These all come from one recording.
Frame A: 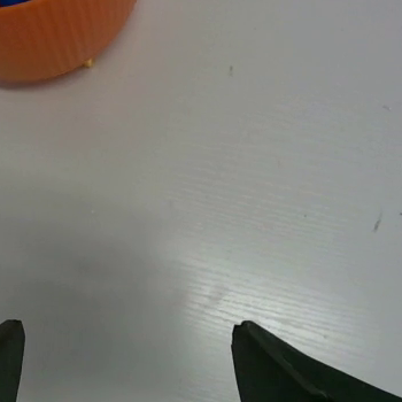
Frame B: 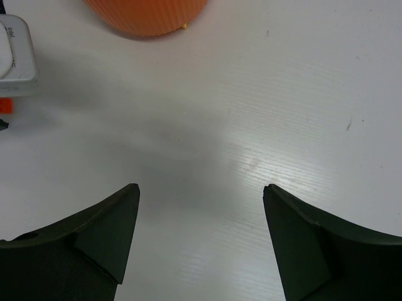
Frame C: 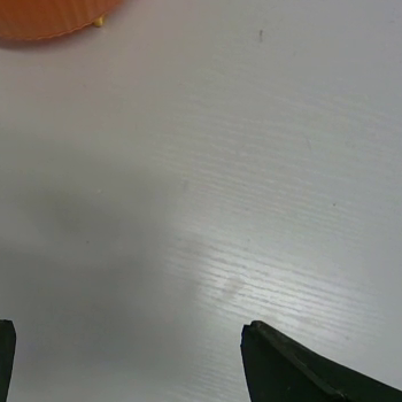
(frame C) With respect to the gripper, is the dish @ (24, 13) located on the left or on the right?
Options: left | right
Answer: left
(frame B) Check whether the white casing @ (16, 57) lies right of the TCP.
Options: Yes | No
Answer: No
